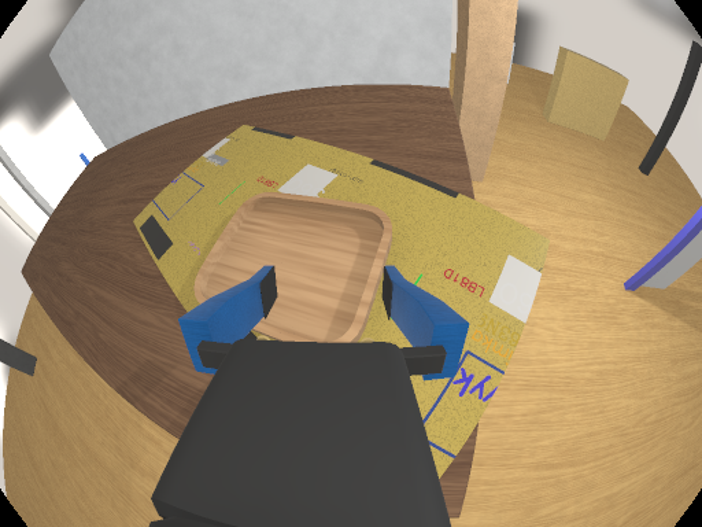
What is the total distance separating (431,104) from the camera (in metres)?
0.368

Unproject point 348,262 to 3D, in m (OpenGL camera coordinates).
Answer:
(-0.002, 0.001, -0.220)

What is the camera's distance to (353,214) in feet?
0.810

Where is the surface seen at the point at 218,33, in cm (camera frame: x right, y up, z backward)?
(-32.6, 56.6, -39.9)

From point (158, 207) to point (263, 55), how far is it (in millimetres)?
449

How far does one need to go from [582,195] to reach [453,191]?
1.736 m

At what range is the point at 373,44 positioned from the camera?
41.8cm

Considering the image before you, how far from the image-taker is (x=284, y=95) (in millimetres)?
468

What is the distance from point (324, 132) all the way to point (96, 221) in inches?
20.45

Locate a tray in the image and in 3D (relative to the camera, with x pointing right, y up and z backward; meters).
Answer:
(305, 261), at (-0.041, 0.002, -0.227)

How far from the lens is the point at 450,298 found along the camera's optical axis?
195mm

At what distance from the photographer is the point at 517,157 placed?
1.415 metres

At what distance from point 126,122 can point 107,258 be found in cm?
81.3

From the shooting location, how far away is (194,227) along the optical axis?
280 mm

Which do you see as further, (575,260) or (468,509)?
(575,260)

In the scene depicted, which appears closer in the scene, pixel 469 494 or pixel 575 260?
pixel 469 494

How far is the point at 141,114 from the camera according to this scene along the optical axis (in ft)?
2.013

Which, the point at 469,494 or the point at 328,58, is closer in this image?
the point at 328,58
